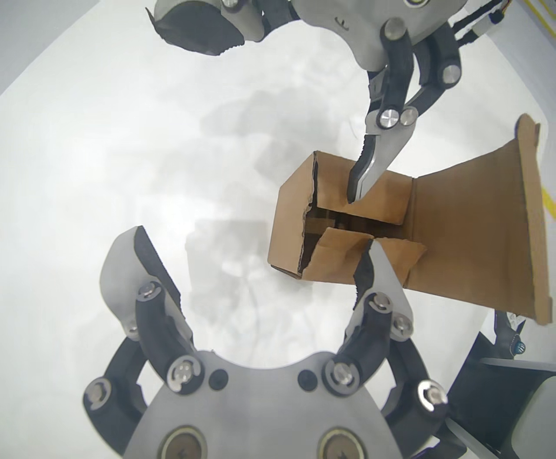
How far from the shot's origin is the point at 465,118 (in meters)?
0.27

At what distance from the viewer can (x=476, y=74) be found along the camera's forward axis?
0.905 ft

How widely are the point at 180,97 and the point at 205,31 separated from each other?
0.365 feet

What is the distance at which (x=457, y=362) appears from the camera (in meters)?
0.25

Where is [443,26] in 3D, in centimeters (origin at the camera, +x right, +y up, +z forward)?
(7.6, 8.8, 7.8)

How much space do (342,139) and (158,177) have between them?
0.636ft

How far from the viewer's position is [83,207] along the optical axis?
173 mm

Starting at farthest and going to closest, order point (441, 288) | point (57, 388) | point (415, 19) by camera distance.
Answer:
point (57, 388), point (441, 288), point (415, 19)

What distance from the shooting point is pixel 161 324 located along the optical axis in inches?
2.62

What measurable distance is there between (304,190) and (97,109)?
0.20 metres

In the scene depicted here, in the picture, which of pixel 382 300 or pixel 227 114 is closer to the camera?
pixel 382 300

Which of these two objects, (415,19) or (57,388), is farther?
(57,388)

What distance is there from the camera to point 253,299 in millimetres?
201

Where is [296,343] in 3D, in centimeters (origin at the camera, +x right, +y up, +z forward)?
(3.0, -11.3, 20.8)

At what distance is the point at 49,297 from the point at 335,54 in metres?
0.38

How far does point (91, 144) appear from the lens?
0.577 ft

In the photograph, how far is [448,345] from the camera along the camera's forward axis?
0.815 feet

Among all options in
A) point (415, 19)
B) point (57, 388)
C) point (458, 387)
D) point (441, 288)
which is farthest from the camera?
point (458, 387)

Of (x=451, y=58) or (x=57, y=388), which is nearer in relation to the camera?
(x=451, y=58)

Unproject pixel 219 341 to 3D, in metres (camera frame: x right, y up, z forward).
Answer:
(-0.044, -0.103, 0.193)

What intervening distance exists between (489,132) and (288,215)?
1.162 feet

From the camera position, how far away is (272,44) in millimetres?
214
